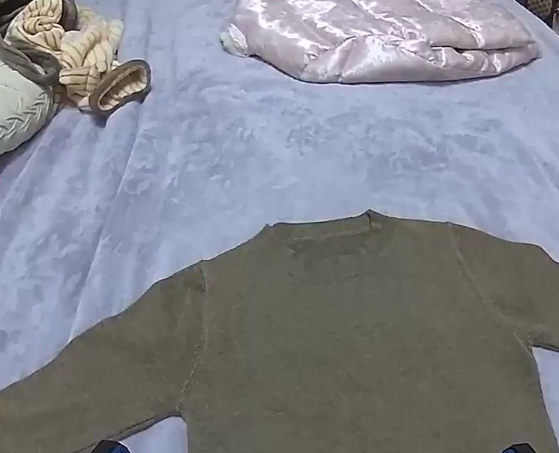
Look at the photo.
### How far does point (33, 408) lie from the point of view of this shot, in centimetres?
43.1 centimeters

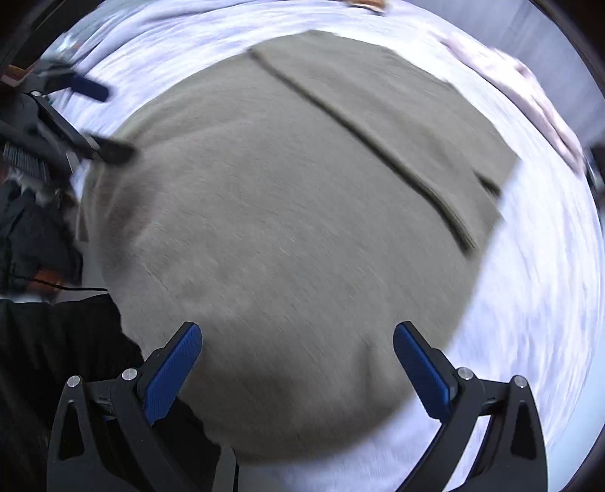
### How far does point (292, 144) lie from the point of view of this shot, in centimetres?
19.9 centimeters

